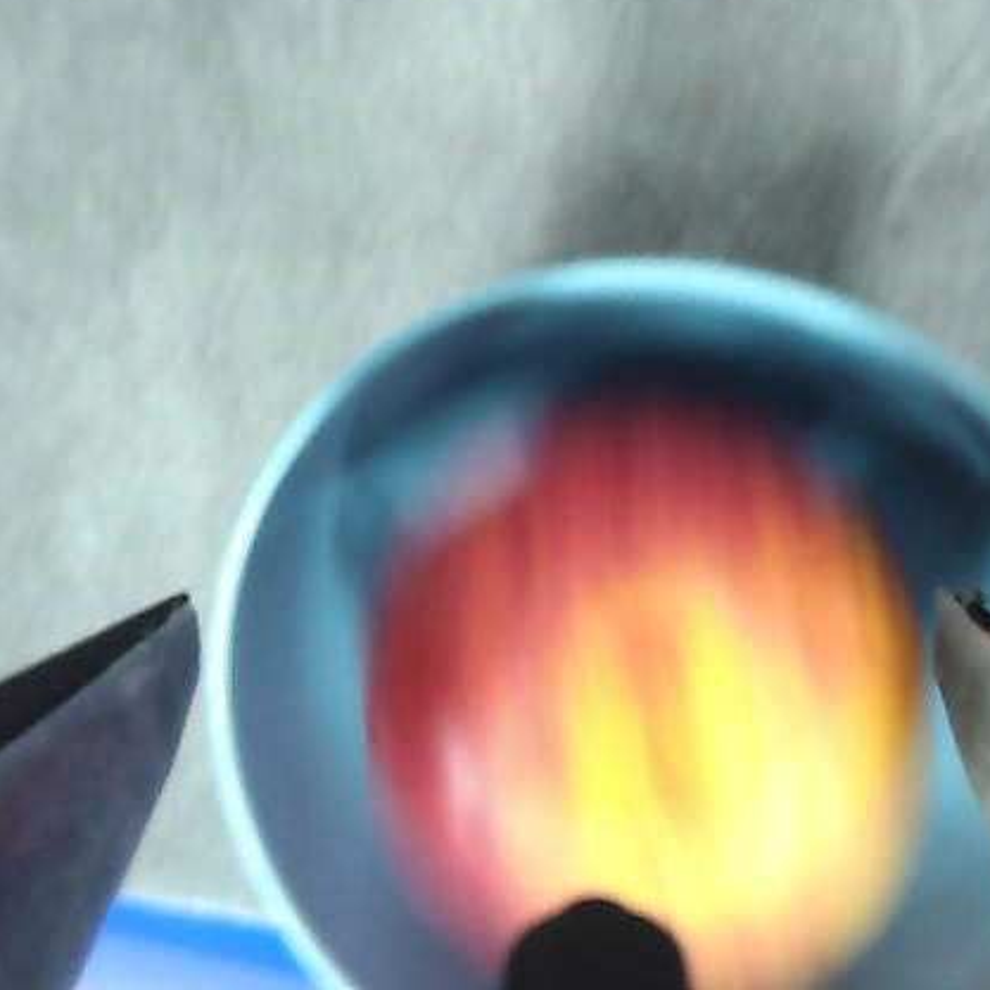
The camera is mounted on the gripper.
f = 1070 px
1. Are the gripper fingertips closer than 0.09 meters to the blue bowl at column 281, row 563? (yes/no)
yes
